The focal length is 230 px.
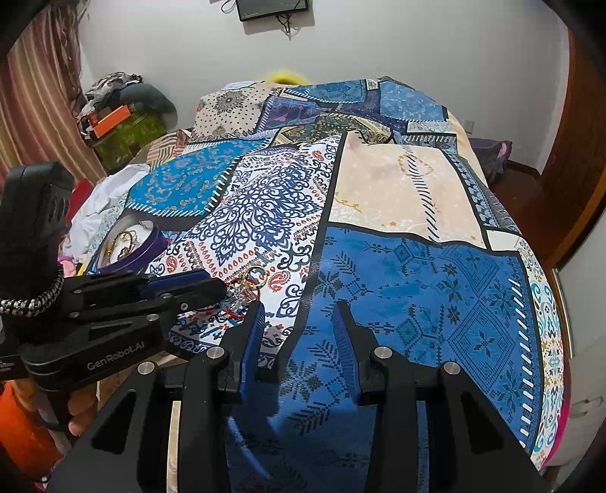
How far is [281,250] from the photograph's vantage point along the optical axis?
184mm

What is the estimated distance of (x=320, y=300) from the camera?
151mm

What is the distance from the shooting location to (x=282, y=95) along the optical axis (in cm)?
60.2

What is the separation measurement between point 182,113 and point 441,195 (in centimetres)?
186.0

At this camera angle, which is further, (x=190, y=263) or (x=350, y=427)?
(x=190, y=263)

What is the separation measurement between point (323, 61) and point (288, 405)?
5.043 feet

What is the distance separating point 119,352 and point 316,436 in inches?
3.86

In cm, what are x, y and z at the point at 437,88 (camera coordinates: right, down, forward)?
(88.4, -101.1, 98.8)

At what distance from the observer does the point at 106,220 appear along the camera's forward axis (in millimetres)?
352

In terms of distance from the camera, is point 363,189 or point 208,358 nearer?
point 208,358

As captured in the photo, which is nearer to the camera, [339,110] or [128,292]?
[128,292]

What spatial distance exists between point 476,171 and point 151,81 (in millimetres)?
2020

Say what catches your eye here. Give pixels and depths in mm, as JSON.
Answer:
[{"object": "bedspread", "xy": [416, 273], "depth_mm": 158}]

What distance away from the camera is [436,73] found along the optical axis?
0.909 metres

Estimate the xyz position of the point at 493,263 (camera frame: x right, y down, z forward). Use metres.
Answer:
(0.183, 0.011, 0.158)

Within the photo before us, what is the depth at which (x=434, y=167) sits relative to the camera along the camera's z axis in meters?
0.264

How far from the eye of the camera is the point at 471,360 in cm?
11.0

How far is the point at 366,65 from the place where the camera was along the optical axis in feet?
3.320
